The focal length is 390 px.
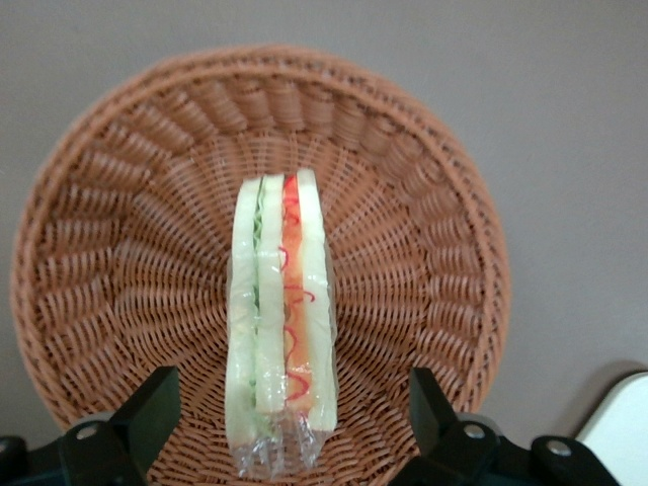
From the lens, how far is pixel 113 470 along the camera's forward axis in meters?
0.085

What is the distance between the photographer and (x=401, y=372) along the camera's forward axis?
0.914ft

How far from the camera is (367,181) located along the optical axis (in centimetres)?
26.1

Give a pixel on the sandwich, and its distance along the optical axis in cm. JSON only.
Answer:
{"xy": [279, 324], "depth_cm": 17.5}

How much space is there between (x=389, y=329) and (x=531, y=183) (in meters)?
0.146

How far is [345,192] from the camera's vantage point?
0.260 m

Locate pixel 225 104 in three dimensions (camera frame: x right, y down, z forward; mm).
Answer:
(-61, -86, 235)

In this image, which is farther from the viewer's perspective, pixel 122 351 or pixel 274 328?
pixel 122 351

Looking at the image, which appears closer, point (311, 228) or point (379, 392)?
point (311, 228)

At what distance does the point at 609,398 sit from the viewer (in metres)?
0.299

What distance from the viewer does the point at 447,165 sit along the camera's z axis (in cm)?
21.9

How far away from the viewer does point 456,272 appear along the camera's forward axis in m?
0.248

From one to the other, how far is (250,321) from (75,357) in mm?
150

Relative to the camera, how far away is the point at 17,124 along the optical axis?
26.7cm

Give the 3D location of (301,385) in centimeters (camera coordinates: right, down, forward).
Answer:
(-1.1, 5.8, 16.5)

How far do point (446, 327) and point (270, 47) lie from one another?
20.0 centimetres

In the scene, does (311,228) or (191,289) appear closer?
(311,228)

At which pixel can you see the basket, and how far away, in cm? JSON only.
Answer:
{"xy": [122, 233], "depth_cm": 26.7}

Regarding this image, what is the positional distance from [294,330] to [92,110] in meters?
0.164
